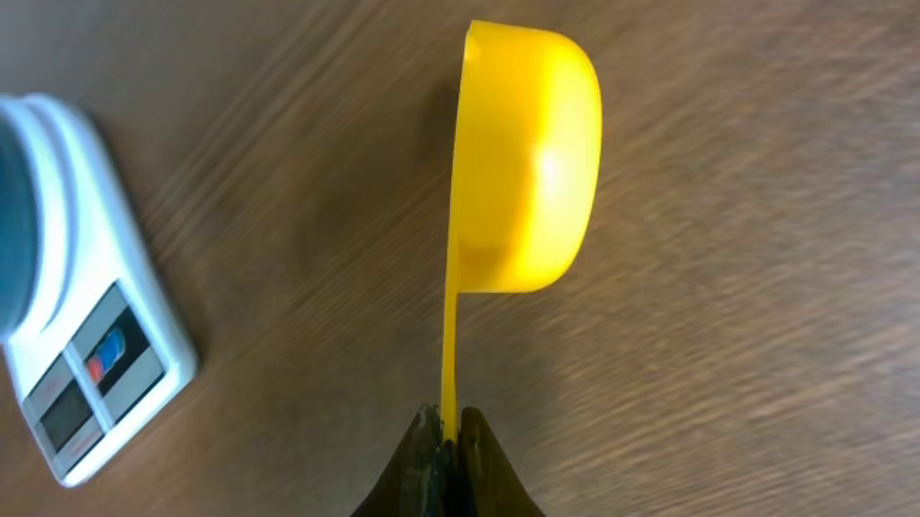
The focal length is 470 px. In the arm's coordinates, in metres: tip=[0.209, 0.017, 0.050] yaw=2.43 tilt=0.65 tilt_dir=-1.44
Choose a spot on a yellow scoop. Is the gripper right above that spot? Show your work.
Yellow scoop: pixel (528, 109)
Spot straight below the gripper: (550, 365)
Error right in the picture: about 0.008 m (measured in the arm's xy plane; from this camera angle, the point appears left of the landing spot)
Error up in the picture: about 0.069 m
Picture right, in the arm's axes = (cos(yaw), sin(yaw)) = (cos(2.43), sin(2.43)) = (-0.757, 0.653)
Picture up, in the arm's axes = (-sin(yaw), cos(yaw)) = (-0.653, -0.757)
Move = error right * picture right + error up * picture up = 0.008 * (-0.757, 0.653) + 0.069 * (-0.653, -0.757) = (-0.051, -0.047) m
Target = tip + move = (0.209, 0.017) + (-0.051, -0.047) = (0.158, -0.030) m
Length of the move = sqrt((-0.051)^2 + (-0.047)^2) = 0.069 m
Lined up (within 0.02 m)? 0.069 >= 0.02, so no
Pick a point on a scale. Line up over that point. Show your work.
Scale: pixel (97, 346)
Spot straight below the gripper: (550, 365)
Error right in the picture: about -0.245 m
Error up in the picture: about -0.017 m (measured in the arm's xy plane; from this camera angle, the point appears above the landing spot)
Picture right, in the arm's axes = (cos(yaw), sin(yaw)) = (cos(2.43), sin(2.43)) = (-0.757, 0.653)
Picture up, in the arm's axes = (-sin(yaw), cos(yaw)) = (-0.653, -0.757)
Move = error right * picture right + error up * picture up = -0.245 * (-0.757, 0.653) + (-0.017) * (-0.653, -0.757) = (0.197, -0.147) m
Target = tip + move = (0.209, 0.017) + (0.197, -0.147) = (0.406, -0.130) m
Length of the move = sqrt(0.197^2 + (-0.147)^2) = 0.246 m
Lined up before the move (within 0.02 m)? 0.246 >= 0.02, so no
